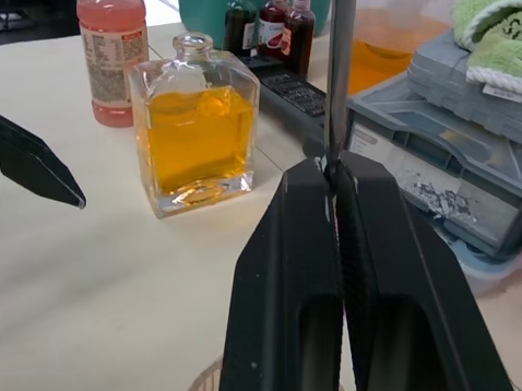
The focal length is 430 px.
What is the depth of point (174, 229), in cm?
34.2
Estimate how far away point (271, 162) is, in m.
0.426
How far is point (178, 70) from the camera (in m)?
0.316
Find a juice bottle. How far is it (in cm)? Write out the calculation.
Position in the image: (109, 6)
Edges: (81, 27), (144, 18)
Apparent size = √((144 - 81)² + (27 - 18)²) = 64 px
Actual size ≈ 5.8 cm
Depth = focal length · actual size / apparent size = 430 · 5.8 / 64 = 39.0 cm
